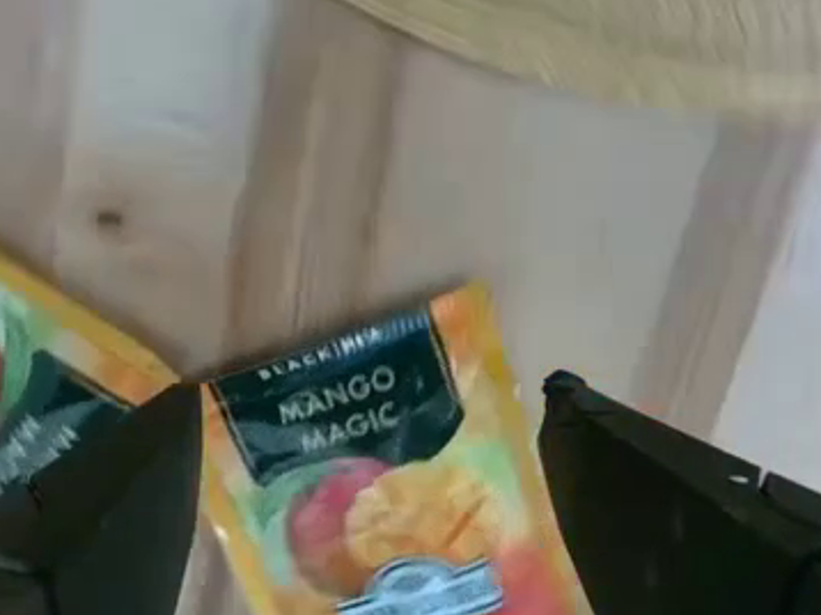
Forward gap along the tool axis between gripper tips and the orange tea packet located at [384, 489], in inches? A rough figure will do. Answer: Still 1 in.
